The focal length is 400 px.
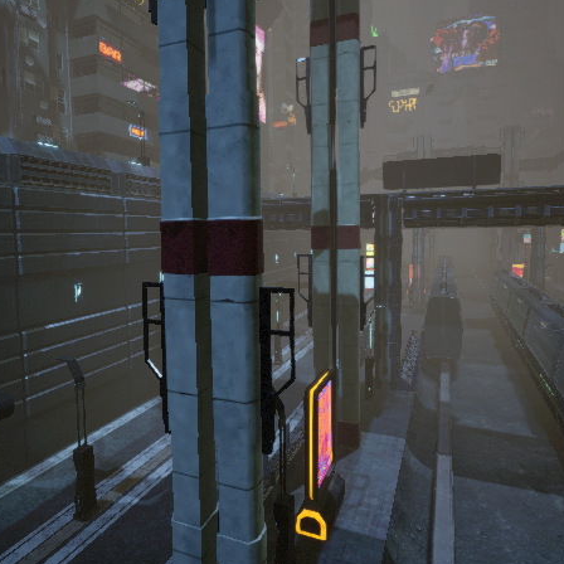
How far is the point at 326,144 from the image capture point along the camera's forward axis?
57.8 feet

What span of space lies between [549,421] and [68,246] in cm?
2748

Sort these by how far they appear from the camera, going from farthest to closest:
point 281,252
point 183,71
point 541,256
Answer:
point 541,256 → point 281,252 → point 183,71

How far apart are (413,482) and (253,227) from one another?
1498 centimetres

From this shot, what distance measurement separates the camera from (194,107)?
7.97 meters

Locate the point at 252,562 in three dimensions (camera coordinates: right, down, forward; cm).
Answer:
(-60, 568, 860)

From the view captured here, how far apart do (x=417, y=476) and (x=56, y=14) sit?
40.2 meters

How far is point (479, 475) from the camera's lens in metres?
18.7

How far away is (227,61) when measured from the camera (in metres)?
7.44

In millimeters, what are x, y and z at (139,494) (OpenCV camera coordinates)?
(-5479, 8069, 16041)

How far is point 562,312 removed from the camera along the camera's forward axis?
23.3m

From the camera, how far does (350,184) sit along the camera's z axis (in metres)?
17.4

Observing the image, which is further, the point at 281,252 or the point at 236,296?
the point at 281,252

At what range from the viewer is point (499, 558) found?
46.3 ft

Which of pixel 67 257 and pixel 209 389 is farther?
pixel 67 257

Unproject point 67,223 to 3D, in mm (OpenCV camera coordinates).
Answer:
(-9917, -2763, 18566)

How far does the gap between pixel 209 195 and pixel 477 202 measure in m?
18.9

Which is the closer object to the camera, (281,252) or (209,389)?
(209,389)

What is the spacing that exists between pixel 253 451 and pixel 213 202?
5089 millimetres

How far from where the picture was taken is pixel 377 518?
47.6 ft

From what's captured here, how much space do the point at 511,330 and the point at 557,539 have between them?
2213 cm

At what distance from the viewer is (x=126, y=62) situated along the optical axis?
111 feet

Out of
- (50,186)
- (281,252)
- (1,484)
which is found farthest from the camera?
(281,252)
